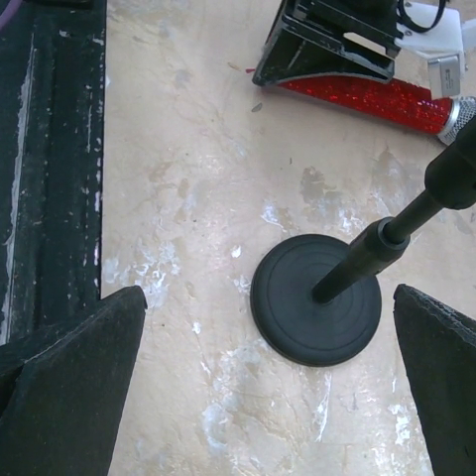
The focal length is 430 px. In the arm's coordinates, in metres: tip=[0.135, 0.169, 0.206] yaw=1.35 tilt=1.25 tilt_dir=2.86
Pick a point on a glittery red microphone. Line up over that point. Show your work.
Glittery red microphone: at (396, 101)
Spot straight below the gripper: (222, 385)
Error right in the image ≈ 0.153 m
Error up in the image ≈ 0.264 m
Image right, in the arm's axes = (cos(yaw), sin(yaw)) = (cos(1.35), sin(1.35)) = (0.219, 0.976)
Image up, in the arm's axes = (-sin(yaw), cos(yaw)) = (-0.976, 0.219)
Move = error right × image right + error up × image up = 0.153 × (0.219, 0.976) + 0.264 × (-0.976, 0.219) = (-0.224, 0.207) m
Target = tip + move = (0.135, 0.169) + (-0.224, 0.207) = (-0.089, 0.376) m
Distance to move = √((-0.224)² + 0.207²) = 0.305 m
Lined up before moving (within 0.02 m)? 0.305 ≥ 0.02, so no
